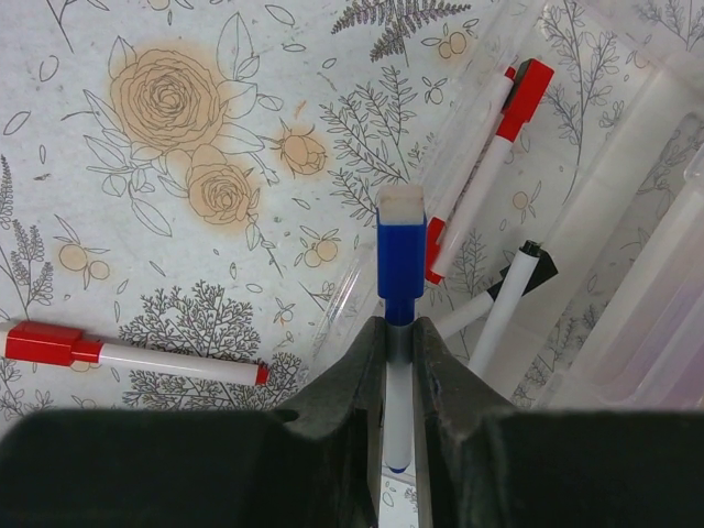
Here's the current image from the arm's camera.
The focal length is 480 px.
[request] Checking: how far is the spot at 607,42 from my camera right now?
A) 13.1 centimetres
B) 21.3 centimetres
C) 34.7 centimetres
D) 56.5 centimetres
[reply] B)
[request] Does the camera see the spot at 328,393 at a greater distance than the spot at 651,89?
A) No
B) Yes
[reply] A)
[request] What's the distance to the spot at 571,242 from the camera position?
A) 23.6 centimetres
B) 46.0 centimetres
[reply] A)
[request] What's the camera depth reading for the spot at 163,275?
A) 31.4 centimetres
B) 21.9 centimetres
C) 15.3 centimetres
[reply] B)
